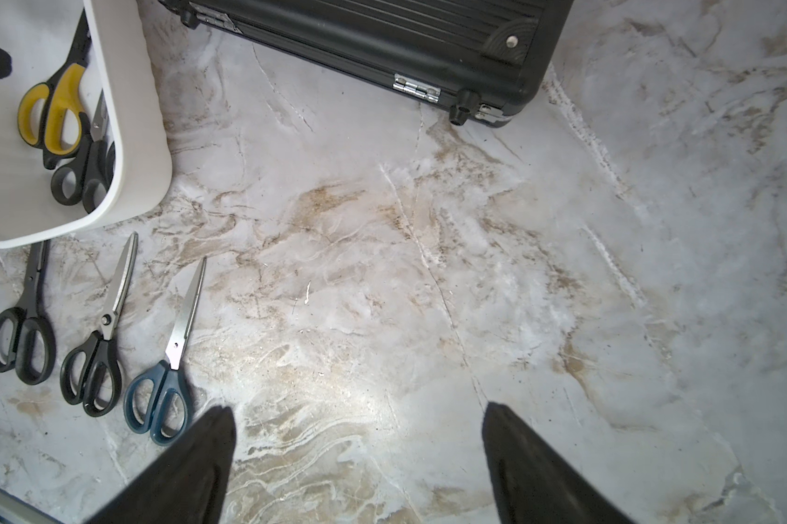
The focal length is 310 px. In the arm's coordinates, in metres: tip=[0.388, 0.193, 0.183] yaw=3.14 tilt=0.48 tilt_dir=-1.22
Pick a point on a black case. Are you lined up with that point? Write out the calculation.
Black case: at (355, 9)
Where the gripper would land: (398, 305)
Offset right in the image ≈ -0.023 m
Offset up in the image ≈ 0.182 m
Image right, in the arm's axes = (cos(yaw), sin(yaw)) = (cos(3.14), sin(3.14)) = (-1.000, 0.002)
Image up, in the arm's axes = (-sin(yaw), cos(yaw)) = (-0.002, -1.000)
Move = offset right × image right + offset up × image up = -0.023 × (-1.000, 0.002) + 0.182 × (-0.002, -1.000) = (0.023, -0.182) m
New position = tip + move = (0.388, 0.193) + (0.023, -0.182) = (0.411, 0.011) m
Distance to move = √(0.023² + (-0.182)²) = 0.183 m
Lined up (within 0.02 m)? 0.183 ≥ 0.02, so no
